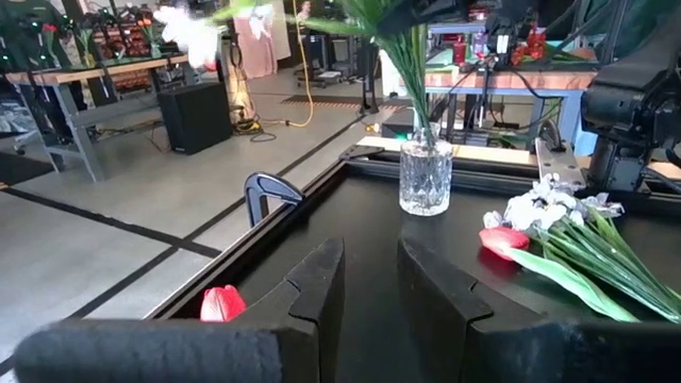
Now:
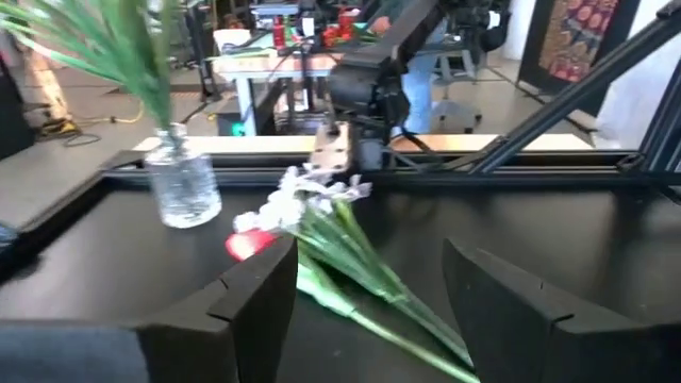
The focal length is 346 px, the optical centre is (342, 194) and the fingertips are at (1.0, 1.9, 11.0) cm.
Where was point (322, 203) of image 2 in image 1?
[573, 215]
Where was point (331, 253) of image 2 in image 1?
[599, 265]
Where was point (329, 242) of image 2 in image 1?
[594, 253]
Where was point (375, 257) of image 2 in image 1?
[657, 280]
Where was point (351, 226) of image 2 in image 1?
[620, 243]
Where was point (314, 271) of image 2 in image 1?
[583, 279]
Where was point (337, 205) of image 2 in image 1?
[598, 220]
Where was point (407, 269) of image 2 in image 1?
out of view
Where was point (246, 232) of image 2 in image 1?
[496, 229]
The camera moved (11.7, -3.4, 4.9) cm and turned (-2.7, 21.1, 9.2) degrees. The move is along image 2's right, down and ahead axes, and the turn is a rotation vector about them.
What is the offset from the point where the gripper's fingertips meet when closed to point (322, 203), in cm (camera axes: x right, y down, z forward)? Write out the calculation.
In image 1: (573, 215)
Lens distortion: small
With the camera's turn undone = (573, 215) rotated by (2.7, -21.1, -9.2) degrees = (419, 174)
Shift in x = 419 - 322 = 97 px
Pixels from centre = 419 - 342 = 77 px
Depth = (focal length * move right - pixels from centre * move ahead) / shift = (346 * 11.7 - 77 * 4.9) / 97 = (4048.2 - 377.3) / 97 = 3670.9 / 97 = 37.8 cm
Right of the camera = (x - centre x) * depth / focal length = (322 - 342) * 37.8 / 346 = -2.2 cm
Down from the camera = (y - centre y) * depth / focal length = (203 - 194) * 37.8 / 346 = 1.0 cm
Offset = (right, down, depth) - fingertips = (-2.2, 1.0, 37.8) - (1.0, 1.9, 11.0) = (-3.2, -0.9, 26.8) cm
Would the fingertips close on that exact spot? no
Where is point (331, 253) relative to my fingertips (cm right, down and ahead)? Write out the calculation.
In image 1: (599, 265)
Lens distortion: small
With the camera's turn undone = (599, 265) rotated by (2.7, -21.1, -9.2) degrees = (443, 212)
Shift in x = 443 - 331 = 112 px
Pixels from centre = 443 - 342 = 101 px
Depth = (focal length * move right - pixels from centre * move ahead) / shift = (346 * 11.7 - 101 * 4.9) / 112 = (4048.2 - 494.9) / 112 = 3553.3 / 112 = 31.7 cm
Right of the camera = (x - centre x) * depth / focal length = (331 - 342) * 31.7 / 346 = -1.0 cm
Down from the camera = (y - centre y) * depth / focal length = (253 - 194) * 31.7 / 346 = 5.4 cm
Offset = (right, down, depth) - fingertips = (-1.0, 5.4, 31.7) - (1.0, 1.9, 11.0) = (-2.0, 3.5, 20.7) cm
Would the fingertips close on that exact spot? no
